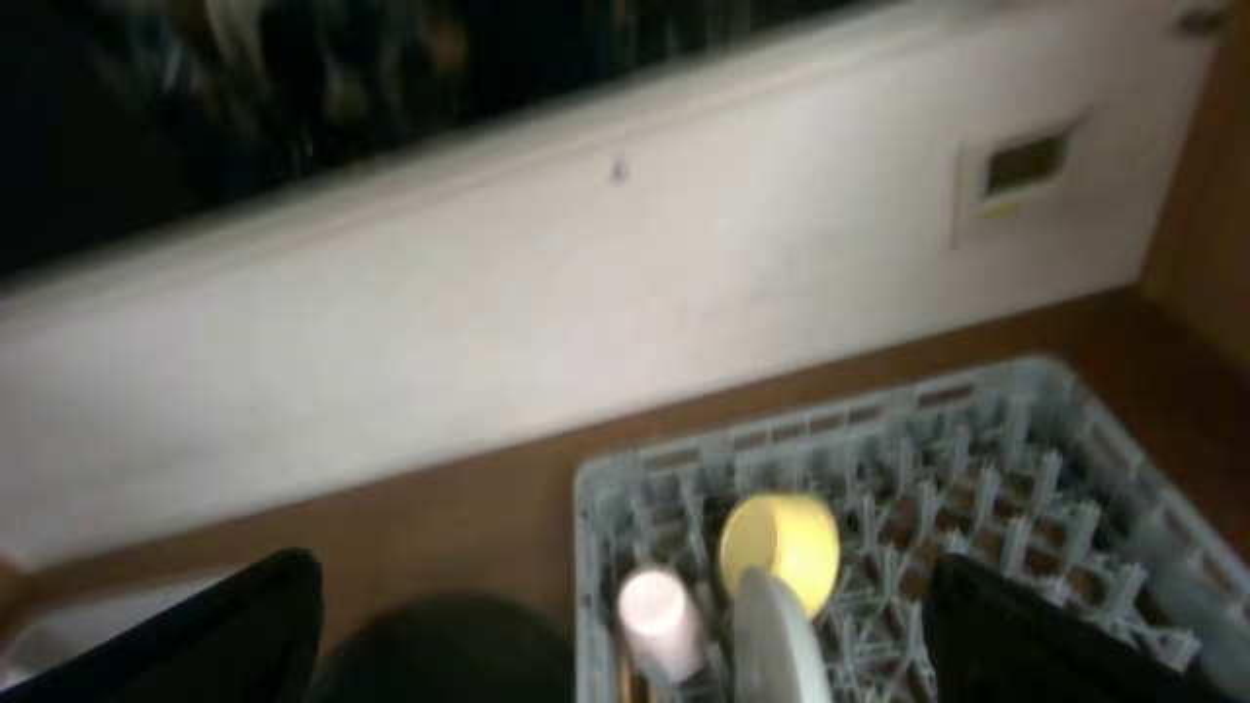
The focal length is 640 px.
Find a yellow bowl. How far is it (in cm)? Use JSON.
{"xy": [778, 537], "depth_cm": 53.0}
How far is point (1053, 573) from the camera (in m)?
0.55
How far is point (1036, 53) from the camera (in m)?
0.60
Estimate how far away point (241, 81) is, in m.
0.63
